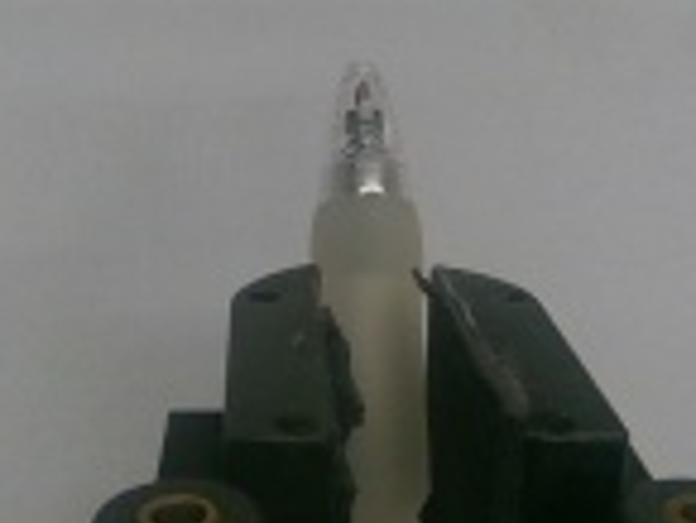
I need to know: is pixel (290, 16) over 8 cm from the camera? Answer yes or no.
yes

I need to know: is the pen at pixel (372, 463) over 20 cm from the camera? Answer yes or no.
no

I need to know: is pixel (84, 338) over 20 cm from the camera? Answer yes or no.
no

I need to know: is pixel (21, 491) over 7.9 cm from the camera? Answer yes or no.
yes

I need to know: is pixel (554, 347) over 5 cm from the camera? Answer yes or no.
yes

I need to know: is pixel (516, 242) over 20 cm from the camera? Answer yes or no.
no

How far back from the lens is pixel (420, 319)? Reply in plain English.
In this image, the depth of pixel (420, 319) is roughly 10.2 cm.

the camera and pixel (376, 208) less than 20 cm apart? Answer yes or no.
yes

